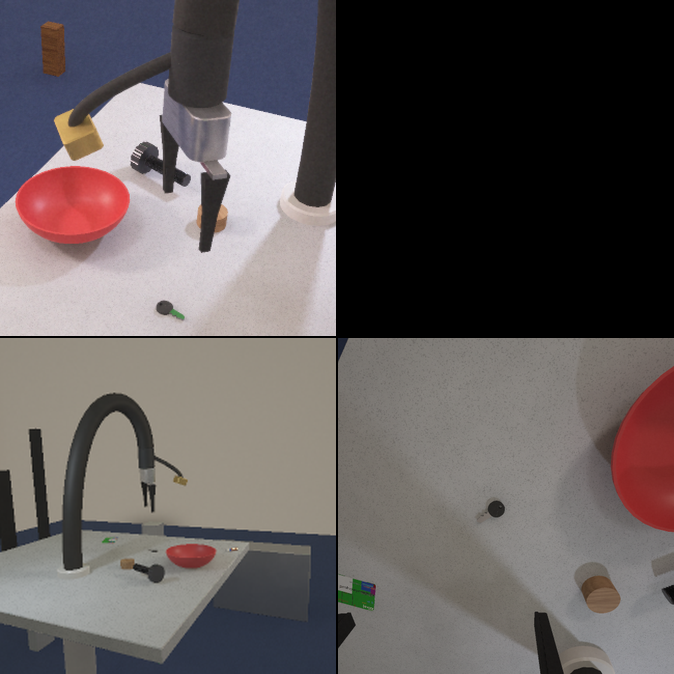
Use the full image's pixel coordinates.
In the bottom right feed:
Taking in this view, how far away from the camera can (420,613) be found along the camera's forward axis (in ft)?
1.033

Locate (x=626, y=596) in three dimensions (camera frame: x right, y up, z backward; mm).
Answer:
(166, -125, -284)

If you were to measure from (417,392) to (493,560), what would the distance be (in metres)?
0.213

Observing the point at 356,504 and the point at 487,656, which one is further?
the point at 487,656

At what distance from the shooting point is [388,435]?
0.740 feet

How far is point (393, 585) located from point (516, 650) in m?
0.218

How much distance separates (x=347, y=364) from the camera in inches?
8.03

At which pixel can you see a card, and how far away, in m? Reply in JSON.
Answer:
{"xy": [356, 592], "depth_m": 0.306}

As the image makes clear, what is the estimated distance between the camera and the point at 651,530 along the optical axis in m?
0.249

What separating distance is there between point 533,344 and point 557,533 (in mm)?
200

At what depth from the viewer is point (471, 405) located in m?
0.211

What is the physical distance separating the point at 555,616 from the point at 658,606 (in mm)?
143

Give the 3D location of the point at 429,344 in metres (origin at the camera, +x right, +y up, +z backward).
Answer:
(-0.073, 0.153, -0.195)

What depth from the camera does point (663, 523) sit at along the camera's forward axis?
205 mm

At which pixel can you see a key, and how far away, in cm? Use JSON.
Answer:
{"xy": [493, 511], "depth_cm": 24.6}

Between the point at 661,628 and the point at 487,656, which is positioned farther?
the point at 487,656

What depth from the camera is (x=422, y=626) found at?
0.324 m

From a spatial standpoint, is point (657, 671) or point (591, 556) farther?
point (657, 671)

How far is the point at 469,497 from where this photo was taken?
0.246 m

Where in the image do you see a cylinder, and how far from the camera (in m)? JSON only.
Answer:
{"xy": [600, 594], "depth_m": 0.258}
